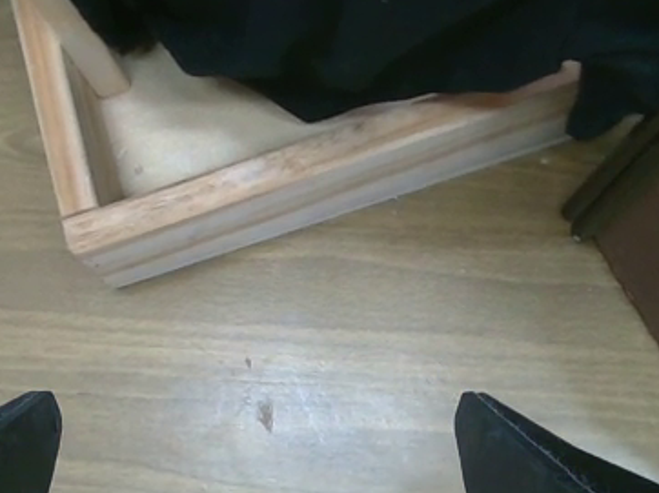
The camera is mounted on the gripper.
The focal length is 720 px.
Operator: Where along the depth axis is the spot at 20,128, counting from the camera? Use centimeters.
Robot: 35.8
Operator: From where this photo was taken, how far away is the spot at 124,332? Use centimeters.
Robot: 32.0
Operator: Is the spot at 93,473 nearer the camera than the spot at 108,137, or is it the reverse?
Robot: spot at 93,473
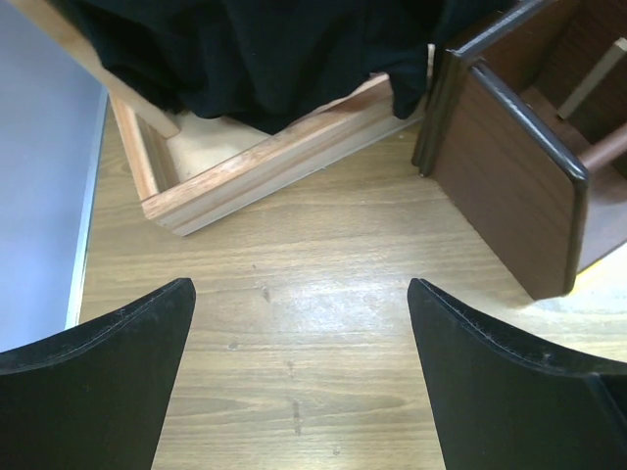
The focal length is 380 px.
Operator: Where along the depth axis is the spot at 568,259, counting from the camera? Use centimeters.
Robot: 19.8
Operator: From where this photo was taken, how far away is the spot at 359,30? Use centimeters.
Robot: 17.4
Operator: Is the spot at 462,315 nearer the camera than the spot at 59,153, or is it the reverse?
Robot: spot at 462,315
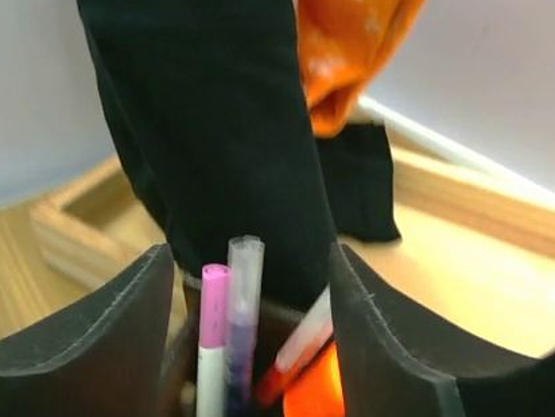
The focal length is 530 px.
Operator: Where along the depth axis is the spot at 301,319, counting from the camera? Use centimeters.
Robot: 21.4
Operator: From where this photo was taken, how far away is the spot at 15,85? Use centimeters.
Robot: 48.1
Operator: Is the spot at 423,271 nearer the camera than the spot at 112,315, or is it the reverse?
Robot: spot at 112,315
